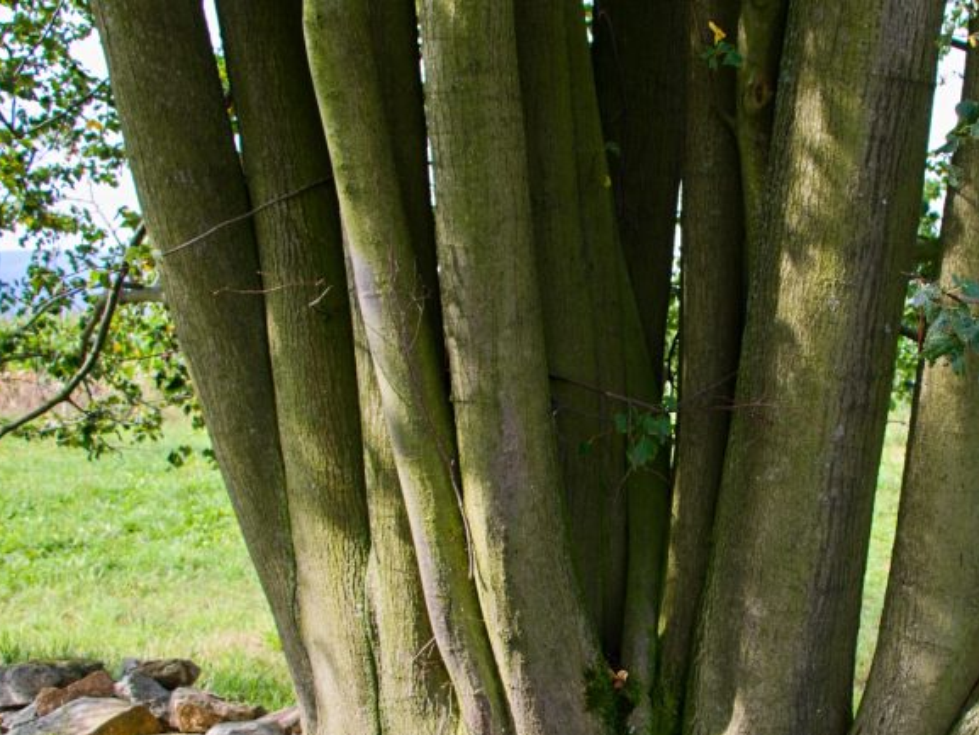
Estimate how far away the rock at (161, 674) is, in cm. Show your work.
Opposite edges: (121, 673), (201, 673)
Real size: about 35.4 cm
Size in pixels = 201 - 121 = 80 px
Focal length: about 1190 px
Distance from the camera = focal length * real size / size in pixels = 1190 * 35.4 / 80 = 526.6 cm
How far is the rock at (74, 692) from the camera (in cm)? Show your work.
Opposite edges: (33, 707), (115, 684)
Real size: about 34.5 cm
Size in pixels = sqrt((115 - 33)^2 + (707 - 684)^2) = 85 px
Distance from the camera = focal length * real size / size in pixels = 1190 * 34.5 / 85 = 483.0 cm
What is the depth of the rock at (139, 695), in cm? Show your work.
Opposite edges: (115, 682), (167, 711)
Real size: about 24.4 cm
Size in pixels = sqrt((167 - 115)^2 + (711 - 682)^2) = 60 px
Distance from the camera = focal length * real size / size in pixels = 1190 * 24.4 / 60 = 483.9 cm
